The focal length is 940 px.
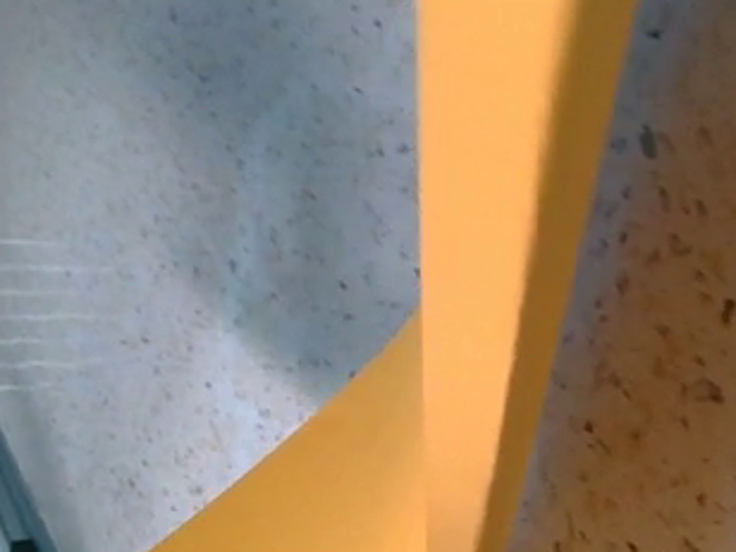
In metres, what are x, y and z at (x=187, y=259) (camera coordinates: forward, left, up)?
(0.306, 0.057, 0.005)

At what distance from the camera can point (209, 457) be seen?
0.288 m

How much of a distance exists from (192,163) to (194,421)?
0.081 meters

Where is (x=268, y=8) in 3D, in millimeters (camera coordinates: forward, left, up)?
(257, 26, 70)

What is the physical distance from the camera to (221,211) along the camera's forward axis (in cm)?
28.3

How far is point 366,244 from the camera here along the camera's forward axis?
0.691 ft

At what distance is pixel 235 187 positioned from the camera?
0.894 ft

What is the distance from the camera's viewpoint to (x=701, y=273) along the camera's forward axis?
0.432 ft

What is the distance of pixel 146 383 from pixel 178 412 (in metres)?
0.032

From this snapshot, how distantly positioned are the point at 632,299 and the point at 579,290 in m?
0.012

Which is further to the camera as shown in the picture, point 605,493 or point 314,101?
point 314,101

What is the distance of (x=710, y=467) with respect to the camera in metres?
0.129

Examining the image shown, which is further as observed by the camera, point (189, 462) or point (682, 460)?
point (189, 462)

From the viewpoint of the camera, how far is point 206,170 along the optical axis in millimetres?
292

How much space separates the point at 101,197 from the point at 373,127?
209mm

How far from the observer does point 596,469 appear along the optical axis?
148mm

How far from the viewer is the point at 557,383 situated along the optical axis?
157 mm

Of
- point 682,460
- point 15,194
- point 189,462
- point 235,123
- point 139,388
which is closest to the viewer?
point 682,460

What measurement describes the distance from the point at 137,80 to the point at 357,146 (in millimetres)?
160

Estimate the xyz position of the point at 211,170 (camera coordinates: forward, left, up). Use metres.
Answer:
(0.288, 0.047, 0.031)

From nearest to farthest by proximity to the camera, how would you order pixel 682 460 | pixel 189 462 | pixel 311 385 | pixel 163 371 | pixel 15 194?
1. pixel 682 460
2. pixel 311 385
3. pixel 189 462
4. pixel 163 371
5. pixel 15 194

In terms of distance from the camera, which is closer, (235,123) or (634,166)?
(634,166)

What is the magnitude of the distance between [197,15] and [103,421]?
17.2 cm
